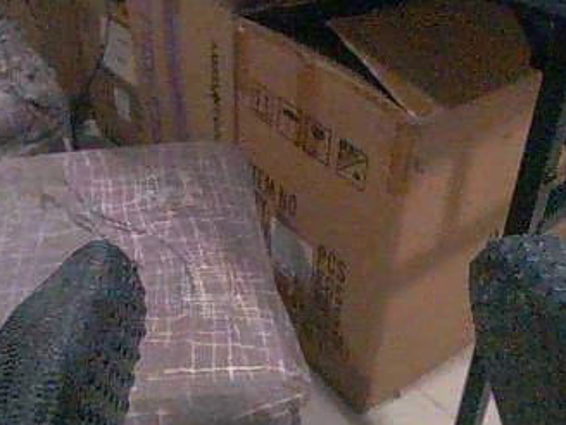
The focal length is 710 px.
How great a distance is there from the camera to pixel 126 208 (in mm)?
725

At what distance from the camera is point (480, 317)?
3.96 inches

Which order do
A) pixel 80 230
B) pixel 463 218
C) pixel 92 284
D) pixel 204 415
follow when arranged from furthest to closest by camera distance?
1. pixel 463 218
2. pixel 80 230
3. pixel 204 415
4. pixel 92 284

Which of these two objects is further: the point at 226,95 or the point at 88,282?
the point at 226,95

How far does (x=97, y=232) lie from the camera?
699 mm

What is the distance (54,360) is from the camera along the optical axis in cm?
7.2

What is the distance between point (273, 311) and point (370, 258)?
257 mm

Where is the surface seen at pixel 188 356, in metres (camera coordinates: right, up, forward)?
(-0.077, -0.119, 0.571)

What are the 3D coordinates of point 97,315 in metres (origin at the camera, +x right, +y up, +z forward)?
(-0.022, -0.012, 0.082)

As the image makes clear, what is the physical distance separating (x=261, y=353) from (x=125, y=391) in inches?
19.53

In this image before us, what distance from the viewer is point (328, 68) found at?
795 millimetres

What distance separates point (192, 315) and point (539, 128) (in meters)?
0.331

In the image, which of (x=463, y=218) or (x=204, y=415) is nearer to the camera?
(x=204, y=415)

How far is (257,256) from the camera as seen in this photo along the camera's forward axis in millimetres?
684

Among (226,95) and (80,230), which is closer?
(80,230)

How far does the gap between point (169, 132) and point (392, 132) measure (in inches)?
20.64

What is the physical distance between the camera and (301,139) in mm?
878

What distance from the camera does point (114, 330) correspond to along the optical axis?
8.9 centimetres

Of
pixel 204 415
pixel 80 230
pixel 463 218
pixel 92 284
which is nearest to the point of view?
pixel 92 284

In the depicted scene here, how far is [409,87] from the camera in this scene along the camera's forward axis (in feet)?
2.410

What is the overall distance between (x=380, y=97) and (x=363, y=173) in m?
0.099

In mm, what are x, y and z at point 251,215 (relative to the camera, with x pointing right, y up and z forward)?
(-34, -4, 734)

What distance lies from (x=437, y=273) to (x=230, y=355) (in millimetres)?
420
